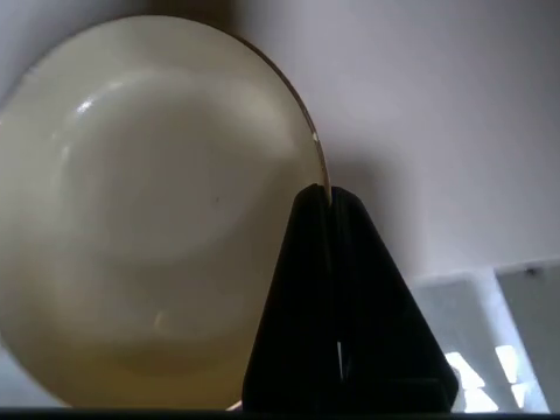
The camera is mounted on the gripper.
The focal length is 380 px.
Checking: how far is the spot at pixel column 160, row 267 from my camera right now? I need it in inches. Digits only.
7.2
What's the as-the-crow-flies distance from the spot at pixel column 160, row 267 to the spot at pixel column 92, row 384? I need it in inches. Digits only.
2.1
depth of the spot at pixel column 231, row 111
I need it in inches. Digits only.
6.5
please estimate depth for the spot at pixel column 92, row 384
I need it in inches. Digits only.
6.4
